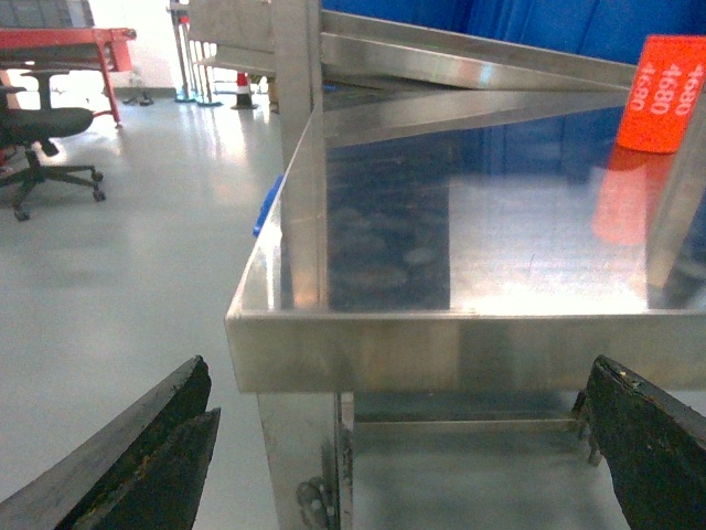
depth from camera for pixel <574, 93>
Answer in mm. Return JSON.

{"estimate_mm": 679}

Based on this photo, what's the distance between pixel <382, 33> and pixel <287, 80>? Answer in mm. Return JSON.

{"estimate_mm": 165}

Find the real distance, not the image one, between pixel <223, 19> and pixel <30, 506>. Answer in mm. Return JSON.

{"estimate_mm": 728}

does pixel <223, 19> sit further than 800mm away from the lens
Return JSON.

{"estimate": false}

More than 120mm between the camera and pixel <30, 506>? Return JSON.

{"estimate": false}

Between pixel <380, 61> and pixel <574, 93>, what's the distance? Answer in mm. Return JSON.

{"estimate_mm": 302}

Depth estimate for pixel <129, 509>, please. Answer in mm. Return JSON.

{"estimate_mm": 68}

